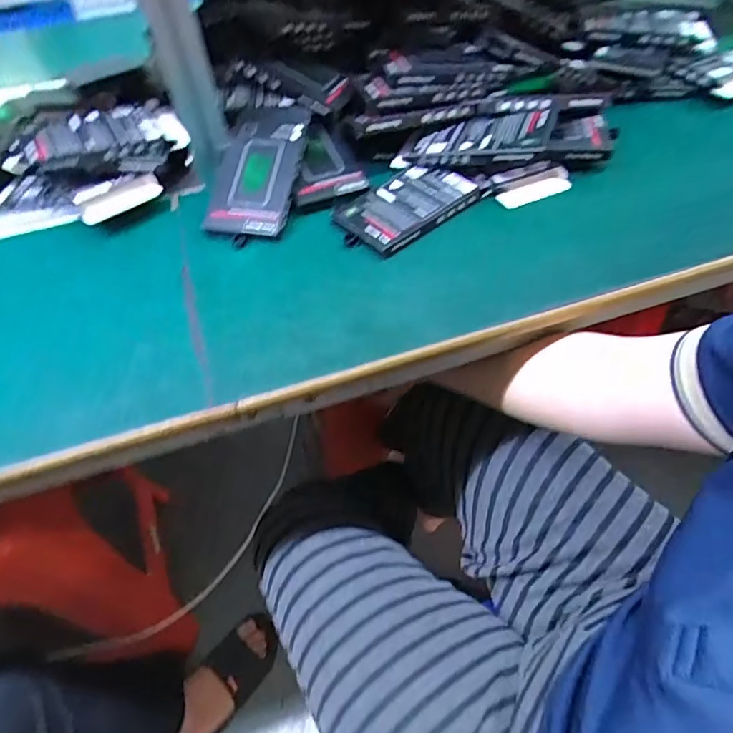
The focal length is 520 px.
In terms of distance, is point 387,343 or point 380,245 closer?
point 387,343

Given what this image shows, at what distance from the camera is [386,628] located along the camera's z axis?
0.46 m

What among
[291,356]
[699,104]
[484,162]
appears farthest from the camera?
[699,104]

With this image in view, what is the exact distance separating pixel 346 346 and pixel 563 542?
26.9cm

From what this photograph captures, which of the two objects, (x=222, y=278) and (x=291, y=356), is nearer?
(x=291, y=356)

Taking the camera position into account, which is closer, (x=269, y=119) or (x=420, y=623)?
(x=420, y=623)

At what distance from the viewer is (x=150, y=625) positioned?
2.695ft

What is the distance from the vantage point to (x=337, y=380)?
0.40 m

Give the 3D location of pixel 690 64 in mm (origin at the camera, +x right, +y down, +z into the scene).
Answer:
(379, -354, 613)

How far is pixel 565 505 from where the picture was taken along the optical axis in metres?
0.48

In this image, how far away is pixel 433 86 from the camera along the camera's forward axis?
528mm

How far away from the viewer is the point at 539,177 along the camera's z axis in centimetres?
52.4

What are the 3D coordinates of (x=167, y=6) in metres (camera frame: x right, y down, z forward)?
(-0.172, -0.310, 0.451)

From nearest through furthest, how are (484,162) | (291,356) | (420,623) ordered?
(291,356) → (420,623) → (484,162)

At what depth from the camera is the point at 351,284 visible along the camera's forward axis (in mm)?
461

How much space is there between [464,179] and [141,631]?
2.639 ft

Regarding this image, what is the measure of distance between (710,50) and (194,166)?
2.027 ft

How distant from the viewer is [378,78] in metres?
0.54

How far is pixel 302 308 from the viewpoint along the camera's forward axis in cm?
44.8

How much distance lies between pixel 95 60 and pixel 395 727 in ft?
3.04

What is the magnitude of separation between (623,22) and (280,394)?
0.61 m

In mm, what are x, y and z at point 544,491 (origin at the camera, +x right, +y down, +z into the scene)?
(168, 118, 495)

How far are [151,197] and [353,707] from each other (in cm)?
50.6
